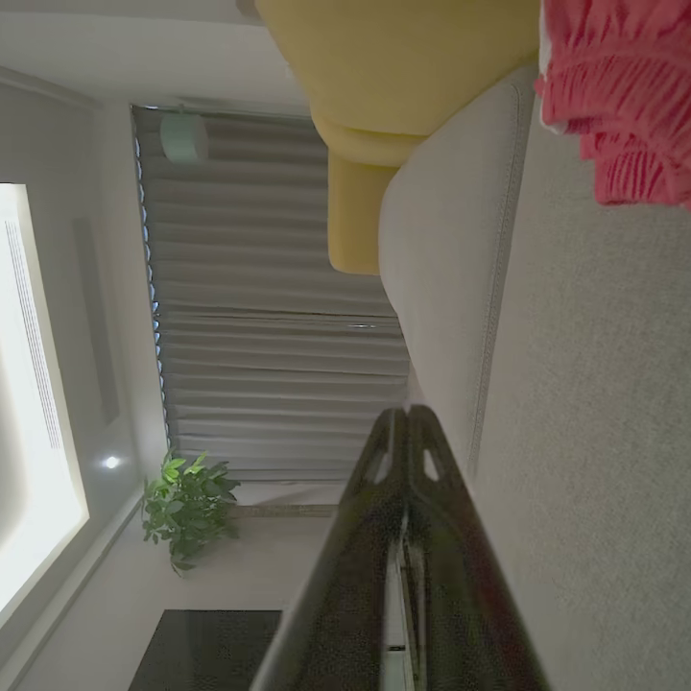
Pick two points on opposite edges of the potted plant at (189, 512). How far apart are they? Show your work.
Real span ≈ 77.7 cm
Edges: (186, 570), (192, 460)
Span in pixels = √((192 - 186)² + (570 - 460)²) = 110 px
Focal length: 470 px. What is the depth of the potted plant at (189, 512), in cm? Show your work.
Depth = focal length × real span / span in pixels = 470 × 77.7 / 110 = 332.0 cm
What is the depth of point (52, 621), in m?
2.69
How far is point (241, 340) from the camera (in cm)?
377.3
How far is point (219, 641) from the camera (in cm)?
263.2
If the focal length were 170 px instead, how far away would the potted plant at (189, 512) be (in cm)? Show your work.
Depth = focal length × real span / span in pixels = 170 × 77.7 / 110 = 120.1 cm
